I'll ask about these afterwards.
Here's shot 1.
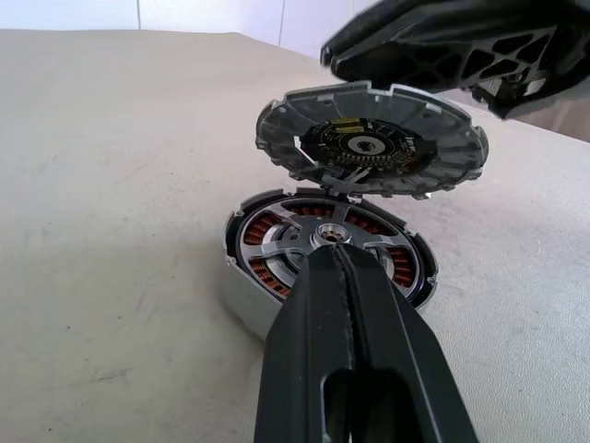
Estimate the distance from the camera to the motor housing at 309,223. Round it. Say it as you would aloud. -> sixteen centimetres
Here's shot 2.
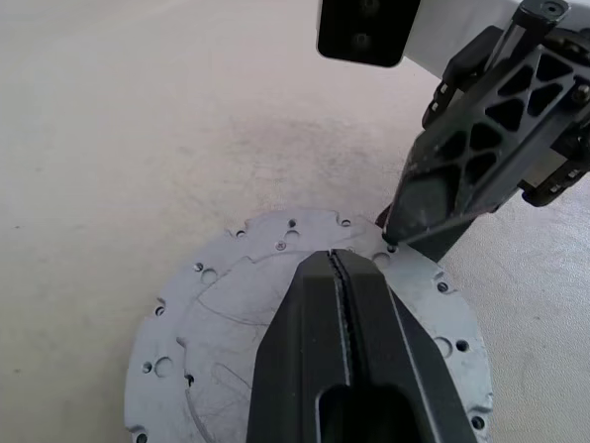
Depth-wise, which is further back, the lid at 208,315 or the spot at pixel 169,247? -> the spot at pixel 169,247
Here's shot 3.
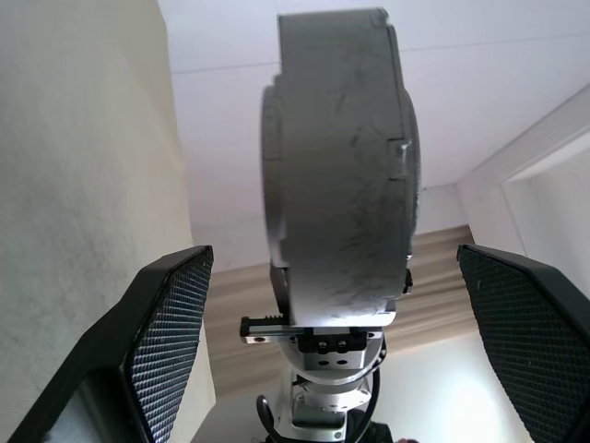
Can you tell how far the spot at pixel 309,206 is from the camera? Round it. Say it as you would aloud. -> eight centimetres
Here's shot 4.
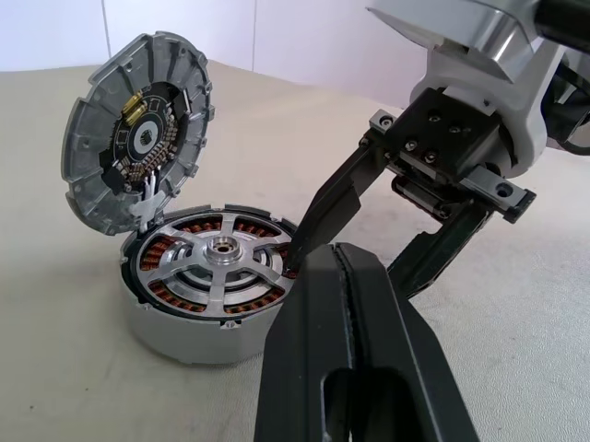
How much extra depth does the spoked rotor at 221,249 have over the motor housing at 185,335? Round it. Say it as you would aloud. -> three centimetres
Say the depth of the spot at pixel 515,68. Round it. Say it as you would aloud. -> twelve centimetres
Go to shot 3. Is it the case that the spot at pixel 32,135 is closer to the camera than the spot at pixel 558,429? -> no
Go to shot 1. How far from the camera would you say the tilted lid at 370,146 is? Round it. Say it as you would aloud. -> fourteen centimetres
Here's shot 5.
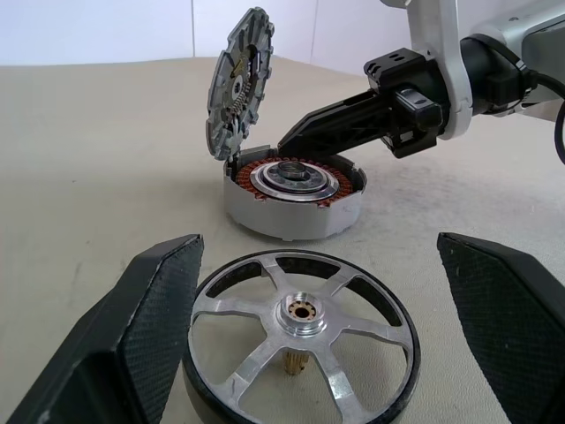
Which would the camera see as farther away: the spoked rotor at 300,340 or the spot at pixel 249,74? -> the spot at pixel 249,74
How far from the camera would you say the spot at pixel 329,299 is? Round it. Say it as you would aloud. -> thirteen centimetres
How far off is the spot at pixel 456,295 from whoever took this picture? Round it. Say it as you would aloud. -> nine centimetres
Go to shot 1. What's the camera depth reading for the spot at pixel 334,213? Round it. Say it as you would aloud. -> seventeen centimetres
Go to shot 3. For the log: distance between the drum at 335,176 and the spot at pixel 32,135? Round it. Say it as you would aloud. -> nineteen centimetres
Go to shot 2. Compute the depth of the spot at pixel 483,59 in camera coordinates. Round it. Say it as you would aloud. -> thirteen centimetres
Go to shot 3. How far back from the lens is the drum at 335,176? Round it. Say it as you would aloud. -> eight centimetres
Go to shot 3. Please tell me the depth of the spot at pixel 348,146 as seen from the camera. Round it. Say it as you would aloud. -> eight centimetres
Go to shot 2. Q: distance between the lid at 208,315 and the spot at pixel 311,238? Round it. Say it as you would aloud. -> four centimetres
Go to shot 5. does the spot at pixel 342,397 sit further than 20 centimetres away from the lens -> no
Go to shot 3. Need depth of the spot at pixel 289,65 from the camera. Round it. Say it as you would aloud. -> eight centimetres
